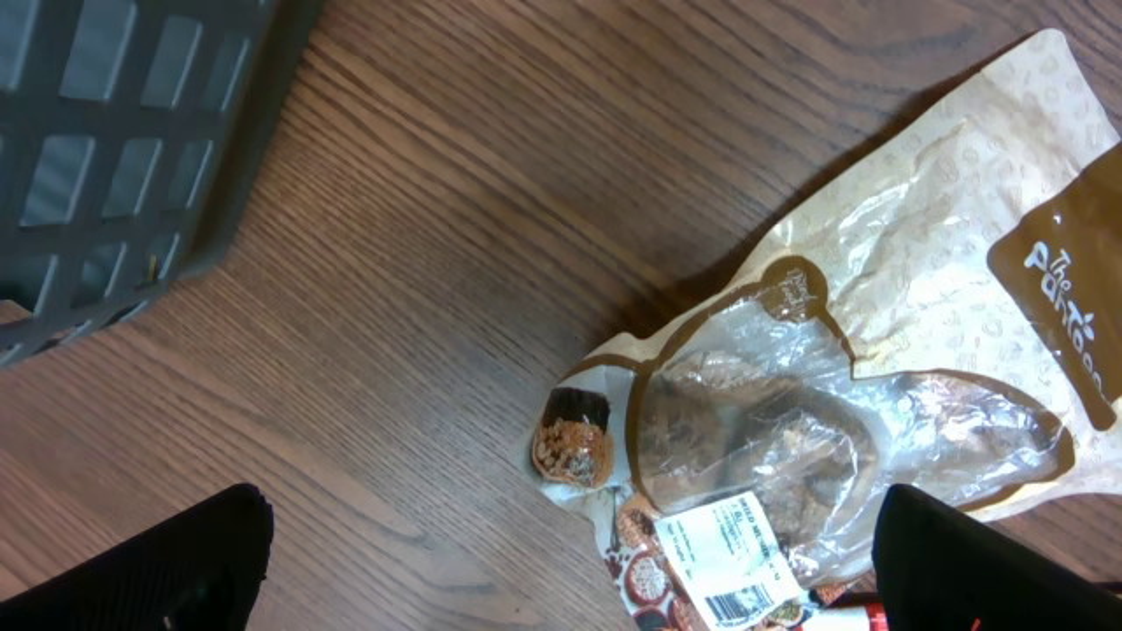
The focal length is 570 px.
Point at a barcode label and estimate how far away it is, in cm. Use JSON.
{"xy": [726, 560], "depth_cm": 20.8}
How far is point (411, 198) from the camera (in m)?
0.23
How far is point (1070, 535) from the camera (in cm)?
20.8
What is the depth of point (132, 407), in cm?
28.4
